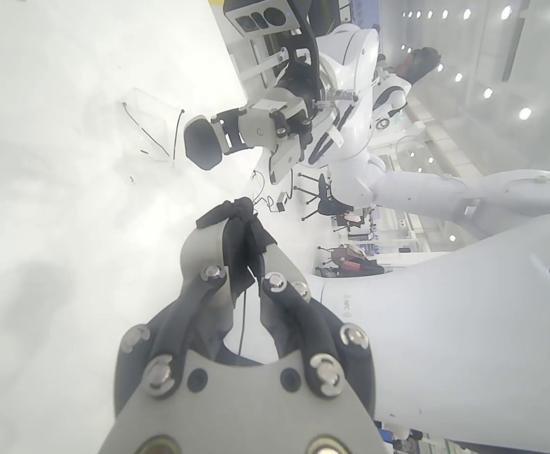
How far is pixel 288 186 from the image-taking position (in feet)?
9.269

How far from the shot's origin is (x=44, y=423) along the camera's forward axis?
0.187 meters

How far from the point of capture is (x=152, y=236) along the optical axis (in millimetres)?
317

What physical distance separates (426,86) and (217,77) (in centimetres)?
671.1

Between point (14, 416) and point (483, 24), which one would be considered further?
point (483, 24)

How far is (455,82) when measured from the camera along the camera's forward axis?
497.5cm

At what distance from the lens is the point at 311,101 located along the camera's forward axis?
261 millimetres

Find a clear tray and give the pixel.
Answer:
(151, 105)

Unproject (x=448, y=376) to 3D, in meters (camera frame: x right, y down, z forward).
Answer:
(0.194, 0.170, 0.273)

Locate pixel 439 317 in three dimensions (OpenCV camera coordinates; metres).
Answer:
(0.204, 0.114, 0.302)

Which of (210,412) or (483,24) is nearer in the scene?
(210,412)

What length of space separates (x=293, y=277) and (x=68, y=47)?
1.258 ft

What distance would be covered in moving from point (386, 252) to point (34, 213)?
481.6cm

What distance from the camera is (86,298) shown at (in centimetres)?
22.8

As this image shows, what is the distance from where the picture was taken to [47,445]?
0.187 metres

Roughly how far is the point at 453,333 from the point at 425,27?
703.7 cm

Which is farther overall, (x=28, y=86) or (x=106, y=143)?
(x=106, y=143)

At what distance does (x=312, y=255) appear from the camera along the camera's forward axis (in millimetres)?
3722
